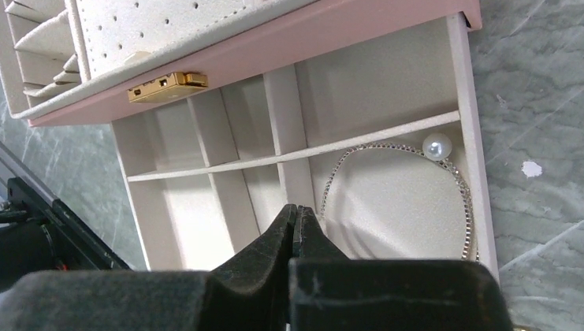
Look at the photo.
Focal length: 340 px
How far from the camera would you say the point at (233, 79) is?
A. 9.3 cm B. 15.7 cm C. 5.5 cm D. 26.4 cm
-> B
How much farther from the camera is the point at (305, 168) than the point at (522, 165)?
A. 16.6 cm B. 8.5 cm C. 4.4 cm D. 2.2 cm
-> C
Camera-to-point at (325, 110) range?
A. 17.3 cm B. 41.3 cm C. 26.7 cm
-> A
What is the distance between the camera and the point at (369, 5)?
A. 5.7 cm B. 26.3 cm C. 9.5 cm D. 15.8 cm
-> C
Length of the straight line joining the point at (388, 13) and the point at (325, 110)?
A. 13.1 cm B. 7.4 cm C. 23.1 cm D. 4.2 cm
-> B
What is the distance between the camera and the point at (388, 13)?
A. 18.5 cm B. 10.2 cm
-> B
